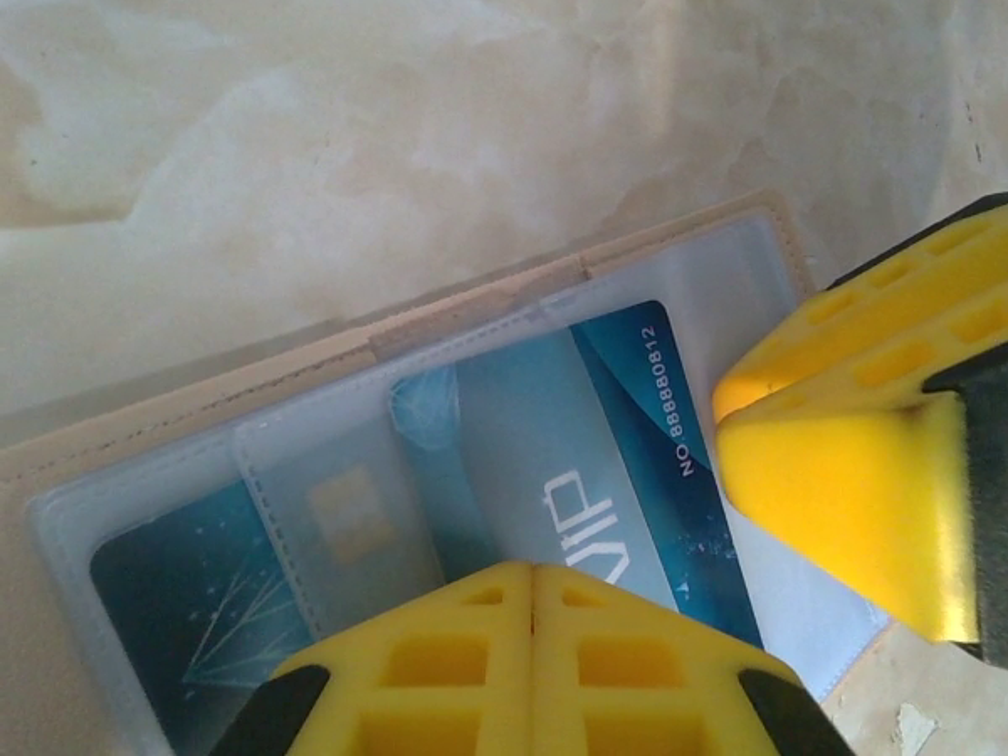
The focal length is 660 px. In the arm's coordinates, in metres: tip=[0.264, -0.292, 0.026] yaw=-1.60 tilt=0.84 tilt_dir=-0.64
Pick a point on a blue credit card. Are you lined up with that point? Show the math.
Blue credit card: pixel (630, 429)
Where the gripper would land if lowered vertically: (485, 587)
Offset right in the picture ≈ 0.023 m
Offset up in the picture ≈ 0.026 m
Picture right, in the arm's axes = (cos(yaw), sin(yaw)) = (cos(-1.60), sin(-1.60)) = (-0.029, -1.000)
Picture up, in the arm's axes = (-sin(yaw), cos(yaw)) = (1.000, -0.029)
Move = offset right × picture right + offset up × picture up = 0.023 × (-0.029, -1.000) + 0.026 × (1.000, -0.029) = (0.025, -0.024) m
New position = tip + move = (0.264, -0.292) + (0.025, -0.024) = (0.289, -0.316) m
Length of the move = √(0.025² + (-0.024)²) = 0.035 m
Lined up (within 0.02 m)? 0.035 ≥ 0.02, so no
